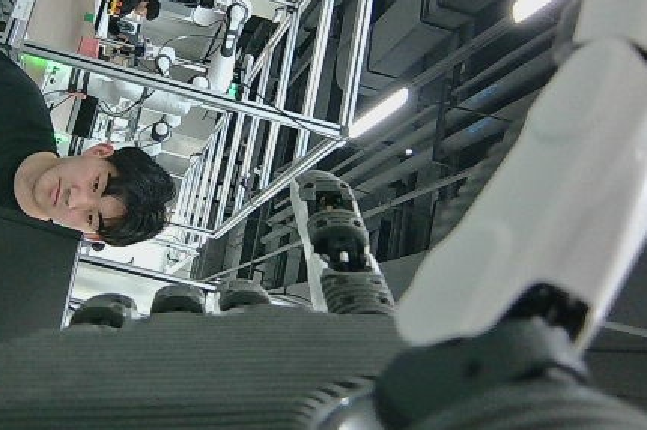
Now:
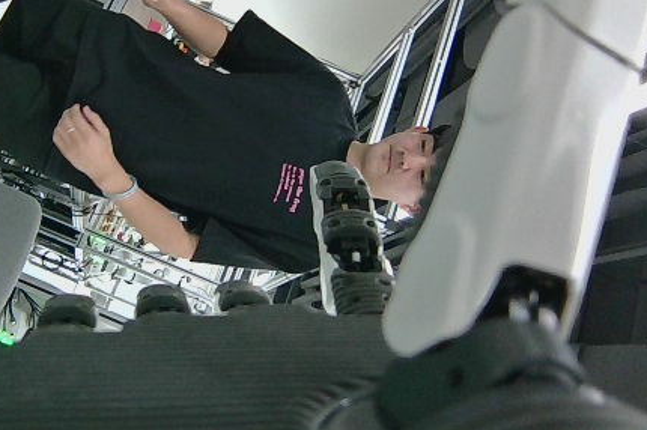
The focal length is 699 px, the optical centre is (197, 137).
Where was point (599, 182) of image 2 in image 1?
on the gripper
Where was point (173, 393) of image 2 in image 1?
on the gripper
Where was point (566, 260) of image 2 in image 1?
on the gripper
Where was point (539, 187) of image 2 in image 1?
moved
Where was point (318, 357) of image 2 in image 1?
on the gripper
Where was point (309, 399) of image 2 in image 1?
on the gripper
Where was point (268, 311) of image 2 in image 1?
on the gripper
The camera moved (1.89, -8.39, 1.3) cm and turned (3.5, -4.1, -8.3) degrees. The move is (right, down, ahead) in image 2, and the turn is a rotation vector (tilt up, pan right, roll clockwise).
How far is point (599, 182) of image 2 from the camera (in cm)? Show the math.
Match in image 1: it moves with the camera, so can't triangulate
Depth by eye ≈ 7.6 cm
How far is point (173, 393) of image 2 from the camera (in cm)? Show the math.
Match in image 1: it moves with the camera, so can't triangulate
Depth by eye ≈ 8.5 cm
